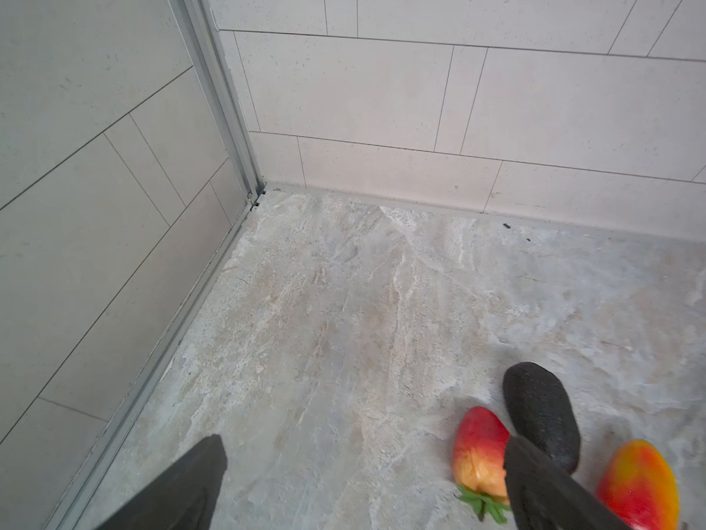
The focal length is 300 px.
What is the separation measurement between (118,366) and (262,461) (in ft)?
0.615

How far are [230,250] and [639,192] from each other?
0.585 m

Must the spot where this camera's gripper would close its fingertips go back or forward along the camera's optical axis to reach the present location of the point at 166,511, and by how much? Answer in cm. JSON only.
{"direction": "back", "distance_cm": 2.9}

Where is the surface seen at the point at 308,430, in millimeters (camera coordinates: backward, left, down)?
(-280, 41, 147)

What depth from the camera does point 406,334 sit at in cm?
32.9

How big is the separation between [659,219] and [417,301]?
38.3 cm

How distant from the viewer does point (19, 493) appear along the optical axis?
256 millimetres

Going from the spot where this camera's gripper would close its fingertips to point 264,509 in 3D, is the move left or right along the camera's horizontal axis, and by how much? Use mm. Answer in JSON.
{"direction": "left", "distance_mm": 77}

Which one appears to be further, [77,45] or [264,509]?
[77,45]

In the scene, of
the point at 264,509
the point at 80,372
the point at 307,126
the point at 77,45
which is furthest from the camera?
the point at 307,126

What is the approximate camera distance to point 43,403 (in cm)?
26.7

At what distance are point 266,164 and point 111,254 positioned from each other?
0.257m

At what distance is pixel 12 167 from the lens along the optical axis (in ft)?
0.777

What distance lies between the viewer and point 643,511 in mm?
206

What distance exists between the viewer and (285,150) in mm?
487

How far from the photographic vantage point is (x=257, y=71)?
0.419 m

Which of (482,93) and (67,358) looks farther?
(482,93)

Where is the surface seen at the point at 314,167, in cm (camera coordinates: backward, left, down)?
(-48.9, 6.2, -14.6)

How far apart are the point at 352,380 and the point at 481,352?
14.1 centimetres

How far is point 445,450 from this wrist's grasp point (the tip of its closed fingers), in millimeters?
216

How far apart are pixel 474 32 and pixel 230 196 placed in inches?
14.49

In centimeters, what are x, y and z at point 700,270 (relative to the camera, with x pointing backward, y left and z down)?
(-35.9, -44.3, 0.7)

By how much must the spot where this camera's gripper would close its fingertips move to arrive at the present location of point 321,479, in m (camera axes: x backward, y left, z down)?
(-0.165, 0.031, 0.122)

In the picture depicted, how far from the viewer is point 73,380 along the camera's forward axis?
288 mm

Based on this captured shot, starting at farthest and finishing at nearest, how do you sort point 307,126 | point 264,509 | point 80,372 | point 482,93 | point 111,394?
1. point 307,126
2. point 482,93
3. point 111,394
4. point 80,372
5. point 264,509

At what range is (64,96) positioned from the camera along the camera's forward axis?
26.3 cm

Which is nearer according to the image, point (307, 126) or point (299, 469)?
point (299, 469)
